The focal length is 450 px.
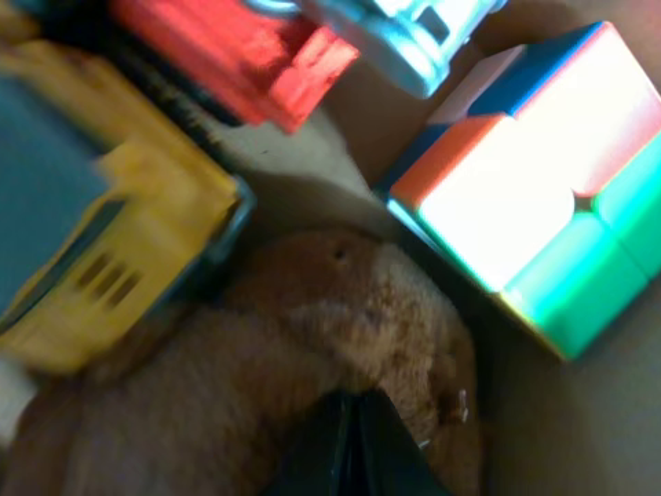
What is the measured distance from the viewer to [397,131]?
124mm

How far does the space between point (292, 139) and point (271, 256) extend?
0.03 metres

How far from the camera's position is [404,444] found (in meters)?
0.07

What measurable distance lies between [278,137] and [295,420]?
0.07 m

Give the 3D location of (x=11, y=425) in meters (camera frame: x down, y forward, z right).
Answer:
(0.051, 0.133, -0.092)

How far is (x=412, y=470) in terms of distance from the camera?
0.06 m

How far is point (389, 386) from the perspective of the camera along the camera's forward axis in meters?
0.09

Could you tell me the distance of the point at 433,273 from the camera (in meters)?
0.13

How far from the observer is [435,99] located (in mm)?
123

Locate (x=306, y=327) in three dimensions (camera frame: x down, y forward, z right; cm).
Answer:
(1.7, 9.5, -0.5)

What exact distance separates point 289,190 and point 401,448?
0.08 meters

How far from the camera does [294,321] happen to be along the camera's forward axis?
9.6cm

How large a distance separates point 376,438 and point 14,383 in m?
0.11

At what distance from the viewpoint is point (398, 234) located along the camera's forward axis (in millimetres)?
132

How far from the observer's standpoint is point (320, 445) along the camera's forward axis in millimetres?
68

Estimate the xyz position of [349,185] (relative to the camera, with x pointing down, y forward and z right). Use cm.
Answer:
(-1.8, 12.7, 0.5)
